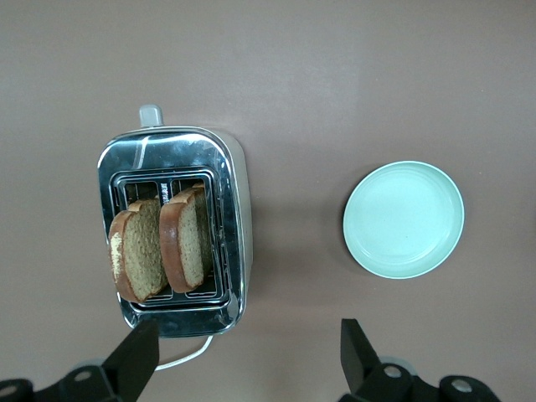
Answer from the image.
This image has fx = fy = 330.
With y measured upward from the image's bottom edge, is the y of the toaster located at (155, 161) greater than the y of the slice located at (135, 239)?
Yes.
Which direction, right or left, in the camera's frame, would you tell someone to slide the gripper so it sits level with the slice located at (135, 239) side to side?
Left.
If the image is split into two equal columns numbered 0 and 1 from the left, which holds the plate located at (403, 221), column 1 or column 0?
Column 1.
